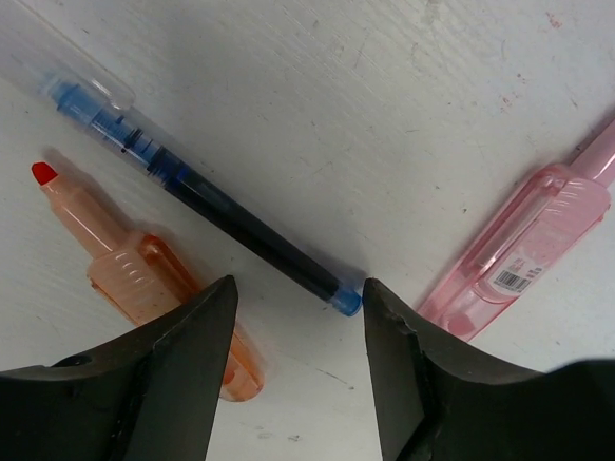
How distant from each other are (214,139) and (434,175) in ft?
0.22

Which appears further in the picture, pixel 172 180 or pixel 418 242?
pixel 418 242

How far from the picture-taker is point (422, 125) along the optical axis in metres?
0.12

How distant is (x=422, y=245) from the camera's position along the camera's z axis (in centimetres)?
14.4

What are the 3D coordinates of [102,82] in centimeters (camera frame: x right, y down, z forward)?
(-5.4, -3.9, 10.9)

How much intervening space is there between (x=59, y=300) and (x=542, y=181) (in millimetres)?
168

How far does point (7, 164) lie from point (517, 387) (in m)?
0.14

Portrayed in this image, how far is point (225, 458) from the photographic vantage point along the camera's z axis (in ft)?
0.70

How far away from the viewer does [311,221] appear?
5.35 inches

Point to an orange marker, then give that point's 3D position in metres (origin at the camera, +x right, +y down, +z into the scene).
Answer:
(137, 268), at (-0.053, 0.012, 0.129)

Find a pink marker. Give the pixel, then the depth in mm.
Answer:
(526,242), 129 mm

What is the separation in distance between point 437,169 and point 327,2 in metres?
0.06

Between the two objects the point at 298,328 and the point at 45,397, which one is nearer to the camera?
the point at 45,397

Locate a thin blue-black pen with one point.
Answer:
(199, 209)

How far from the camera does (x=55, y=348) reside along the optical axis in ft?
0.54

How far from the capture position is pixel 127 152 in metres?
0.12

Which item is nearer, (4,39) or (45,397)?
(45,397)

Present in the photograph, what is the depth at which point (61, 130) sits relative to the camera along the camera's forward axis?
11.6 cm

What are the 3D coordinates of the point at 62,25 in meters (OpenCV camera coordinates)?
(-0.059, -0.050, 0.102)

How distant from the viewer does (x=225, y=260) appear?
143 millimetres
